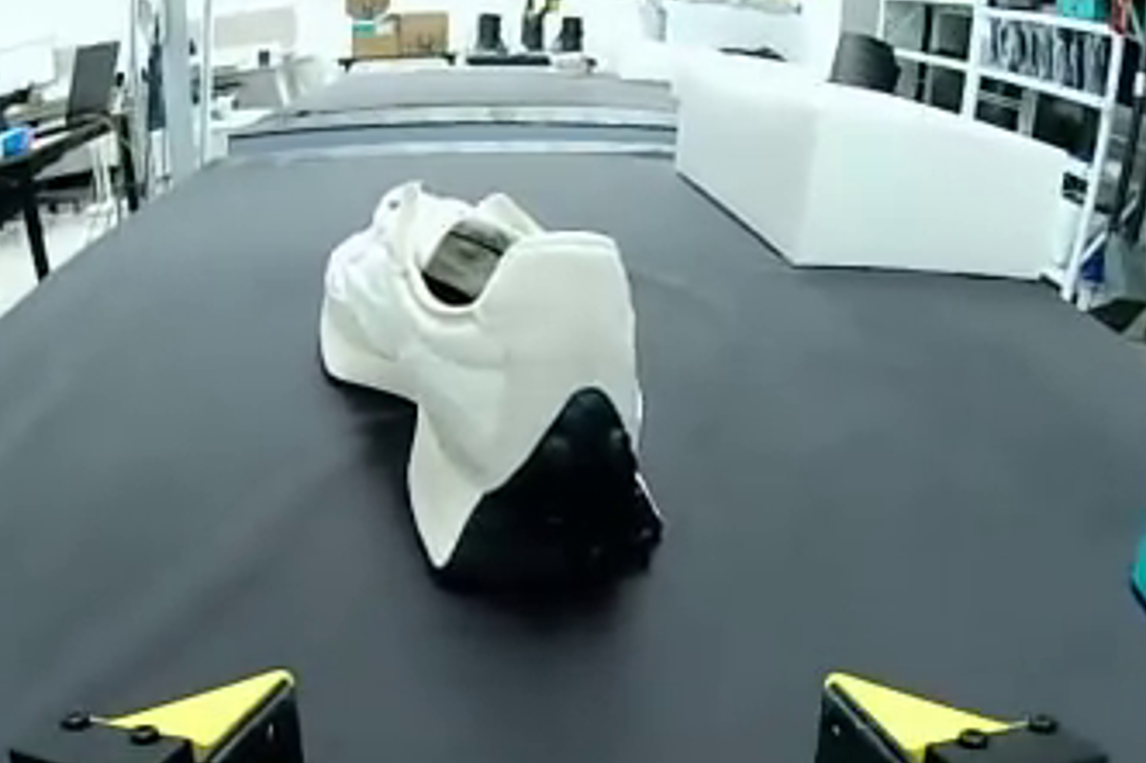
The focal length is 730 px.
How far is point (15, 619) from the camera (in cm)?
21.6
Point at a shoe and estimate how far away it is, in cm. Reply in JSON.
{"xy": [481, 381], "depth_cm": 23.4}
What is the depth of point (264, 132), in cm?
123.2
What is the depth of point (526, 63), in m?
3.344
